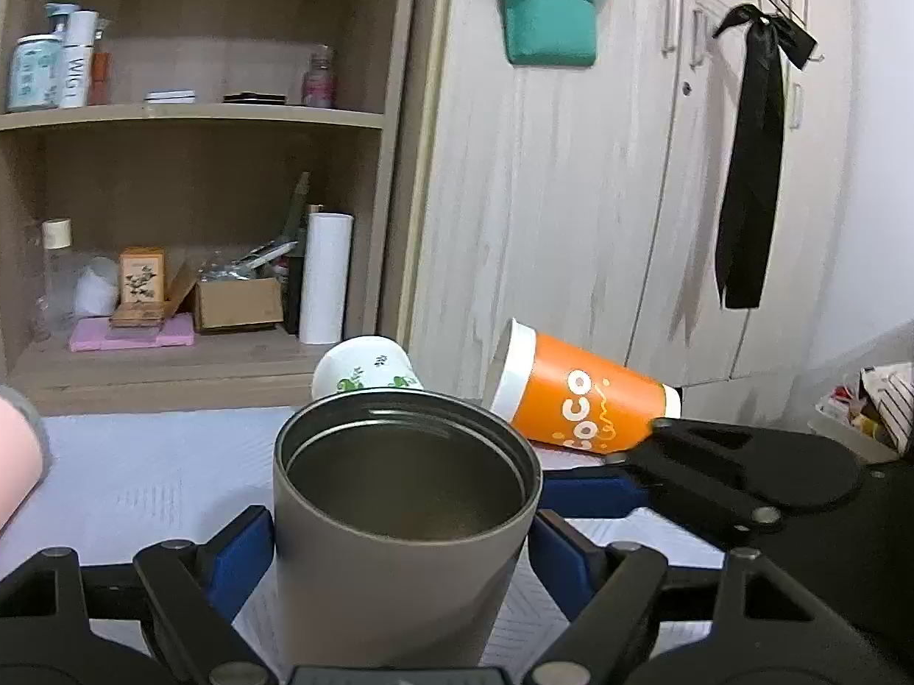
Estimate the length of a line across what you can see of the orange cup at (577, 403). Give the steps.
Actual size ~ 6.6 cm
Endpoints: (560, 445), (598, 357)
Size in the image = sqrt((598 - 560)**2 + (445 - 357)**2) = 96 px
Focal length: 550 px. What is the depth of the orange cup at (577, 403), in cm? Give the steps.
Depth = focal length * actual size / size in the image = 550 * 6.6 / 96 = 37.8 cm
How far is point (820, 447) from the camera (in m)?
0.143
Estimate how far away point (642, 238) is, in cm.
73.1
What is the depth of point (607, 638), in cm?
6.5
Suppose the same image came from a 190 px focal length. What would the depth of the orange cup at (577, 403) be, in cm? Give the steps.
Depth = focal length * actual size / size in the image = 190 * 6.6 / 96 = 13.1 cm
